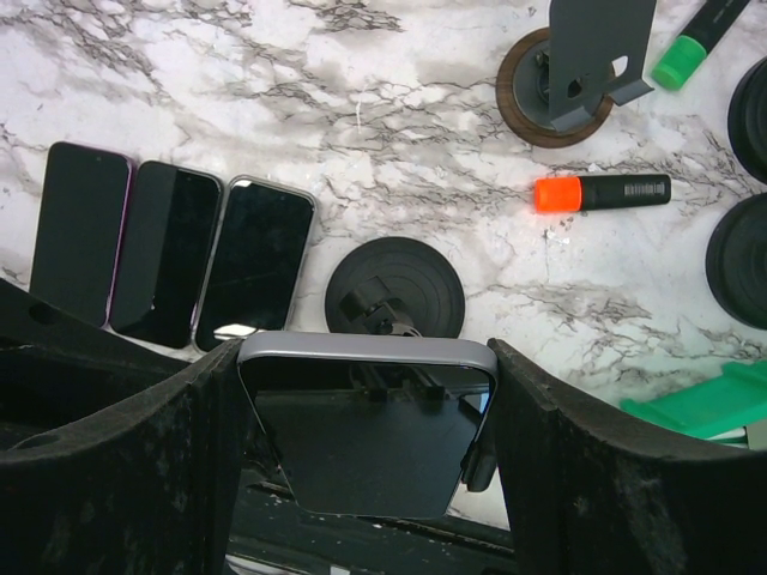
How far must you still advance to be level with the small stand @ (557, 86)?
21.3 centimetres
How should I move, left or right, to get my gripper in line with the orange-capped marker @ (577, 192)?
right
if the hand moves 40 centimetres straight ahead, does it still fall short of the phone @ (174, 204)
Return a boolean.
false
